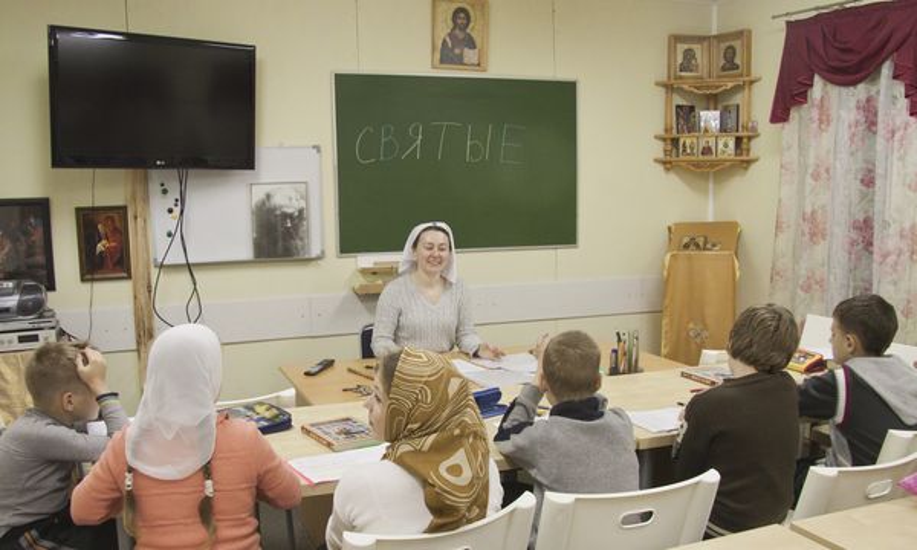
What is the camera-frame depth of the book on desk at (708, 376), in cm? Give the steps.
Edge pixels: (680, 375), (730, 375)
Physical size parallel to the image plane ≈ 20.9 cm
Size in pixels = 730 − 680 = 50 px
Focal length ≈ 780 px
Depth = focal length × physical size ÷ size in pixels = 780 × 20.9 ÷ 50 = 326.0 cm
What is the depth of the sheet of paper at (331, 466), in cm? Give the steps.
Edge pixels: (289, 465), (386, 449)
Physical size parallel to the image plane ≈ 27.8 cm
Size in pixels = √((386 − 289)² + (465 − 449)²) = 98 px
Depth = focal length × physical size ÷ size in pixels = 780 × 27.8 ÷ 98 = 221.3 cm
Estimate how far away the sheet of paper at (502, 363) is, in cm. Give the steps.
Edge pixels: (473, 362), (537, 362)
Physical size parallel to the image plane ≈ 29.6 cm
Size in pixels = 537 − 473 = 64 px
Depth = focal length × physical size ÷ size in pixels = 780 × 29.6 ÷ 64 = 360.8 cm
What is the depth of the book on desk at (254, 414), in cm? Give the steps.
Edge pixels: (219, 410), (292, 426)
Physical size parallel to the image plane ≈ 25.0 cm
Size in pixels = √((292 − 219)² + (426 − 410)²) = 75 px
Depth = focal length × physical size ÷ size in pixels = 780 × 25.0 ÷ 75 = 260.0 cm
